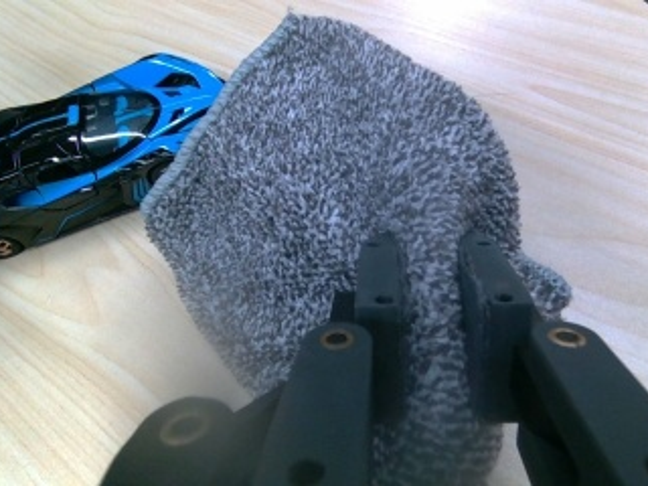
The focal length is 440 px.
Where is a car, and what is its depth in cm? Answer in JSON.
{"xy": [65, 156], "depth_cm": 18.3}
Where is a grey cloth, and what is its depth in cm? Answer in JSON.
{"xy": [343, 148], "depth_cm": 10.9}
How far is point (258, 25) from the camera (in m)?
0.24
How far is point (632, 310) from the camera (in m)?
0.15
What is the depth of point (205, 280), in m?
0.11
